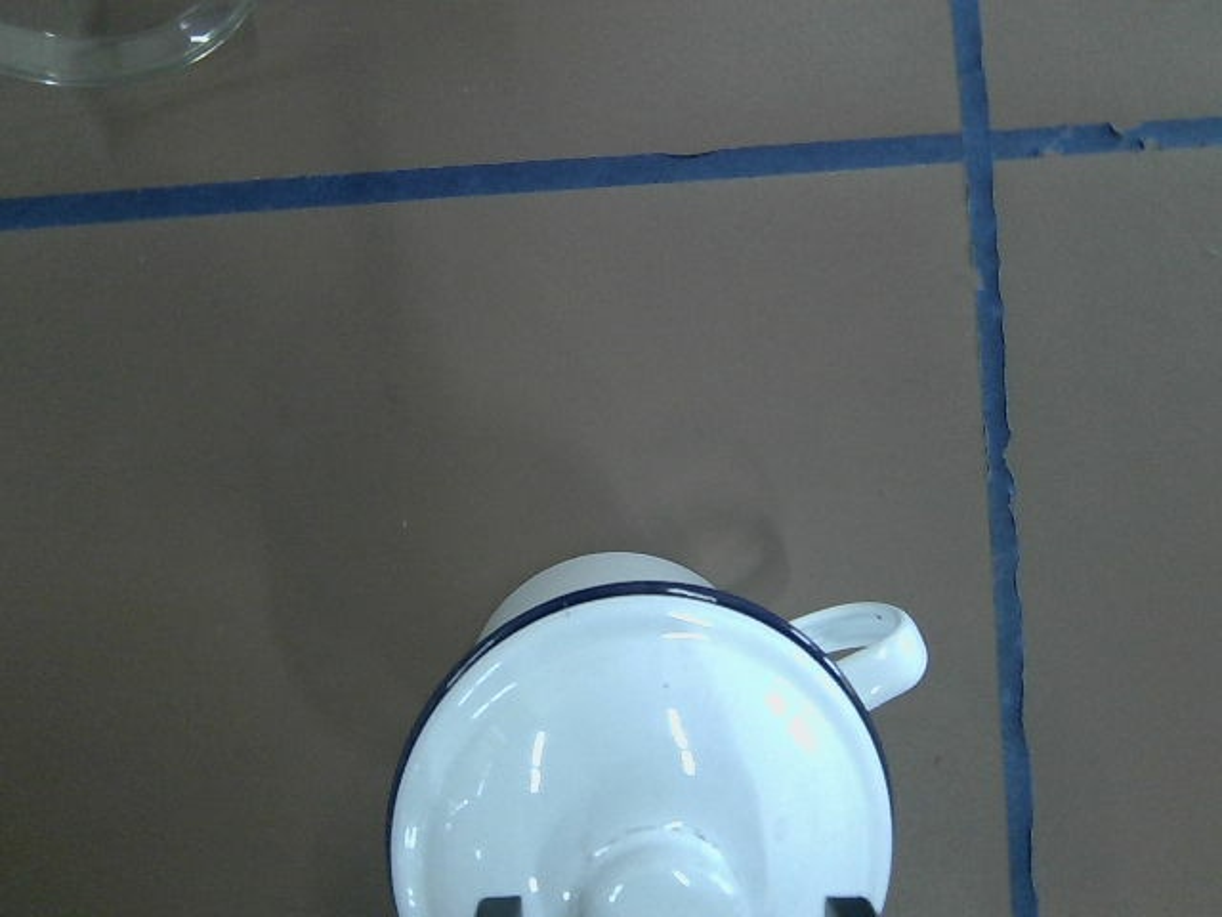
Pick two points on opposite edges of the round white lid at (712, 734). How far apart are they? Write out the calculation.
Physical span ≈ 9.2 cm
Edge pixels: (411, 734), (875, 734)
Span in the image = 875 − 411 = 464 px
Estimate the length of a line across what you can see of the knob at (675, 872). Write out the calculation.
Physical span ≈ 2.5 cm
Edge pixels: (592, 872), (730, 872)
Span in the image = 730 − 592 = 138 px
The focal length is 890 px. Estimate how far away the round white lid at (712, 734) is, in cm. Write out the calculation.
Depth = focal length × physical span / span in the image = 890 × 9.2 / 464 = 17.6 cm
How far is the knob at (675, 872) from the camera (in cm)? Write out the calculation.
Depth = focal length × physical span / span in the image = 890 × 2.5 / 138 = 16.1 cm
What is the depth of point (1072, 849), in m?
0.301
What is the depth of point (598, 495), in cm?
28.9
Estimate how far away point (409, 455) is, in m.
0.284
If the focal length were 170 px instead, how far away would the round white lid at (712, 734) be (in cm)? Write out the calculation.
Depth = focal length × physical span / span in the image = 170 × 9.2 / 464 = 3.4 cm
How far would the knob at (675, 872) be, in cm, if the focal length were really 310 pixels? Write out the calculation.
Depth = focal length × physical span / span in the image = 310 × 2.5 / 138 = 5.6 cm
